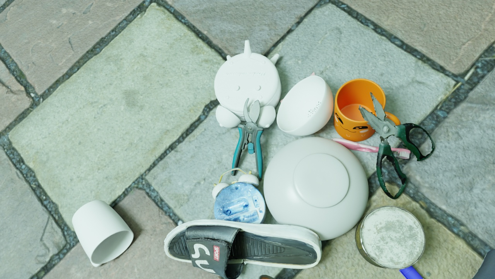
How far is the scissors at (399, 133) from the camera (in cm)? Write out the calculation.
Edges: (358, 107), (426, 158)
Physical size parallel to the image plane ≈ 13.2 cm
Size in pixels = √((426 - 358)² + (158 - 107)²) = 85 px
Focal length ≈ 350 px
Distance = focal length × physical size / size in pixels = 350 × 13.2 / 85 = 54.4 cm
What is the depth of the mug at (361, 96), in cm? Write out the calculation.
Edges: (333, 121), (385, 97)
Physical size parallel to the image plane ≈ 9.7 cm
Size in pixels = √((385 - 333)² + (121 - 97)²) = 57 px
Distance = focal length × physical size / size in pixels = 350 × 9.7 / 57 = 59.6 cm
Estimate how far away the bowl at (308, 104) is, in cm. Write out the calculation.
Edges: (312, 73), (312, 134)
Physical size parallel to the image plane ≈ 10.9 cm
Size in pixels = 134 - 73 = 61 px
Distance = focal length × physical size / size in pixels = 350 × 10.9 / 61 = 62.5 cm
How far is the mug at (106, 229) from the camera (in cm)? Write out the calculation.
Edges: (86, 203), (117, 257)
Physical size parallel to the image plane ≈ 11.4 cm
Size in pixels = √((117 - 86)² + (257 - 203)²) = 62 px
Distance = focal length × physical size / size in pixels = 350 × 11.4 / 62 = 64.4 cm
